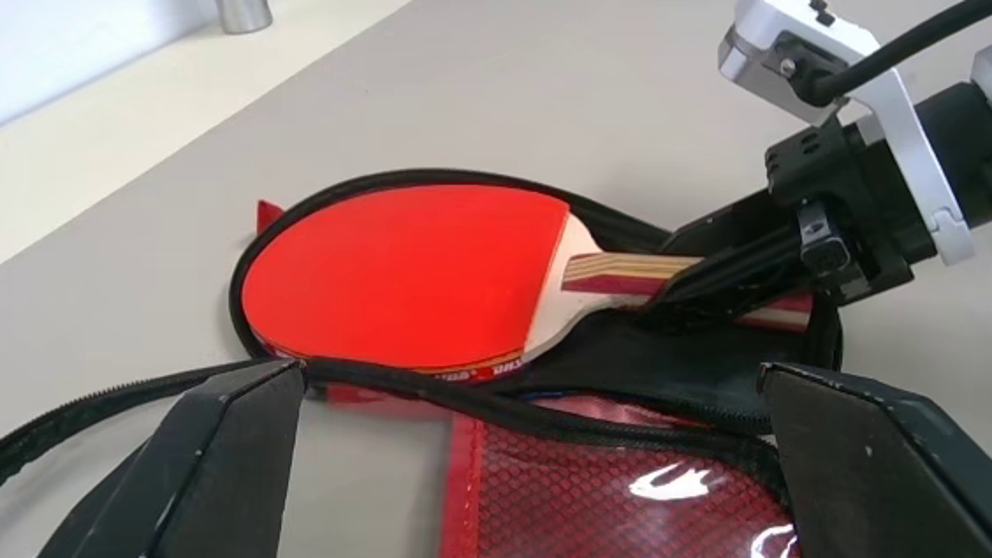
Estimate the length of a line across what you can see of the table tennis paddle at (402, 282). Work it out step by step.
Real span: about 18.8 cm
Edges: (243, 282), (663, 282)
Apparent span = 663 - 243 = 420 px
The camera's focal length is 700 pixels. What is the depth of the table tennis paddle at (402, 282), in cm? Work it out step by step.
Distance = focal length * real span / apparent span = 700 * 18.8 / 420 = 31.3 cm
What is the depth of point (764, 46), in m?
0.201
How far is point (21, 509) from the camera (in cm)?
24.0
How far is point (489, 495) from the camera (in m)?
0.220
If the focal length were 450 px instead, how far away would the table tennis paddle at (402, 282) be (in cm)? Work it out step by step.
Distance = focal length * real span / apparent span = 450 * 18.8 / 420 = 20.1 cm
